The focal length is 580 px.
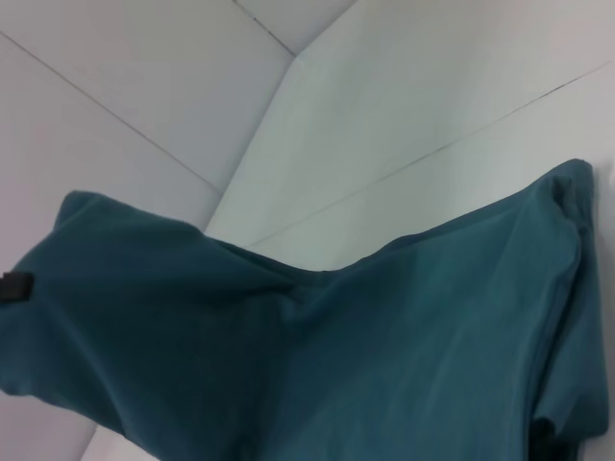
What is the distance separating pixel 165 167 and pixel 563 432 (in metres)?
0.895

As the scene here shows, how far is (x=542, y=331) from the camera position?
0.300 metres

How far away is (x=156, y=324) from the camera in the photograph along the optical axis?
1.371 ft

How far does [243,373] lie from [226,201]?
63.2 centimetres

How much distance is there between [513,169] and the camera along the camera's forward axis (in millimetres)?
431

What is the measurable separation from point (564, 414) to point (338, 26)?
1.010 metres

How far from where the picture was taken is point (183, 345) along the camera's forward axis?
42.4cm

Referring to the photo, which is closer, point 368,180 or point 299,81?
point 368,180

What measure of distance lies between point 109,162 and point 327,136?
406 millimetres

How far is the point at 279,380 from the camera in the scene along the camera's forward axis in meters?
0.468

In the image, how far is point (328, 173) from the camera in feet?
2.397

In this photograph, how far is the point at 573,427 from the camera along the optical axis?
266 millimetres

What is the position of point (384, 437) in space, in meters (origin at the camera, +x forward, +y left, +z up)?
(0.354, -0.043, -0.124)

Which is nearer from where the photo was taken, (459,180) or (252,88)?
(459,180)

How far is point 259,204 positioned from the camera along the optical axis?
2.918ft

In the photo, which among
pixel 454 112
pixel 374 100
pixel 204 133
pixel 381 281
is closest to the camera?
pixel 381 281

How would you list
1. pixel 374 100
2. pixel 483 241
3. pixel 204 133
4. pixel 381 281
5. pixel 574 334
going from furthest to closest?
1. pixel 204 133
2. pixel 374 100
3. pixel 381 281
4. pixel 483 241
5. pixel 574 334

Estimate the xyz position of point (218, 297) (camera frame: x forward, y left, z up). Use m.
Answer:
(0.454, 0.074, -0.050)

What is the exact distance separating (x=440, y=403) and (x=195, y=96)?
2.955ft

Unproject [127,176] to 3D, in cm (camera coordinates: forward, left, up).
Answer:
(100.7, 32.0, 9.8)

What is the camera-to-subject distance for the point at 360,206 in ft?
1.965

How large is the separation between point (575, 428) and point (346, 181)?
1.430ft

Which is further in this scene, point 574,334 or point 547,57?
point 547,57
